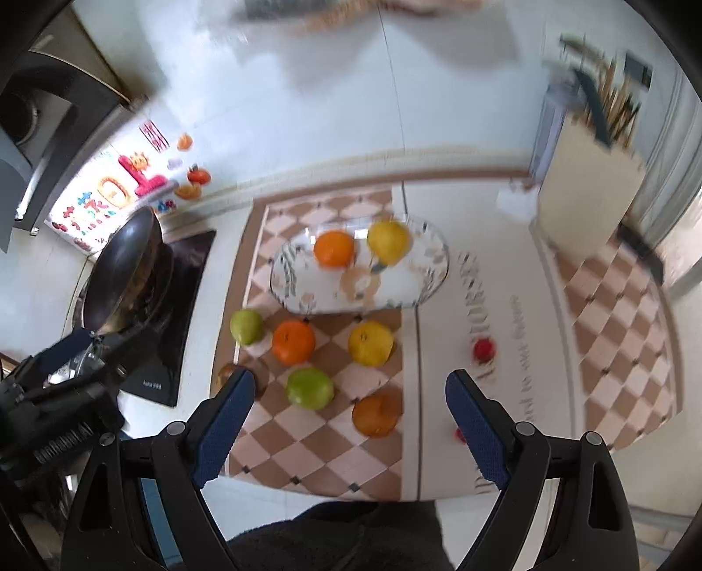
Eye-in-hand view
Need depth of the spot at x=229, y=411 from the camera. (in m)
0.088 m.
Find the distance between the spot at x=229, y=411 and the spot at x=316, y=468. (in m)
0.293 m.
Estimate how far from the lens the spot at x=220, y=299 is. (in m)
0.473 m.
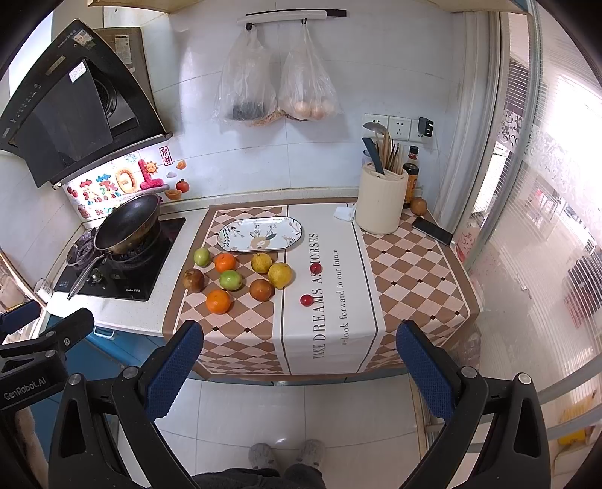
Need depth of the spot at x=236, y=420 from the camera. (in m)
0.961 m.
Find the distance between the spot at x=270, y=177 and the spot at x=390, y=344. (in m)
0.695 m.
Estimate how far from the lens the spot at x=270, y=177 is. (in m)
0.839 m.
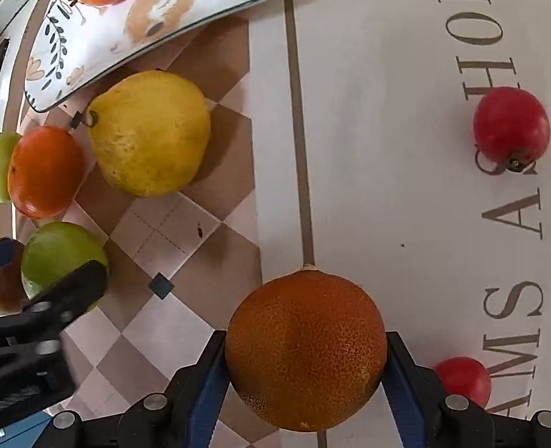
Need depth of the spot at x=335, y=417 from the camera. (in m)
0.085 m.
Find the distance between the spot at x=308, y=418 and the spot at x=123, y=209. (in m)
0.152 m.
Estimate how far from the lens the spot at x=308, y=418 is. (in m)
0.084 m.
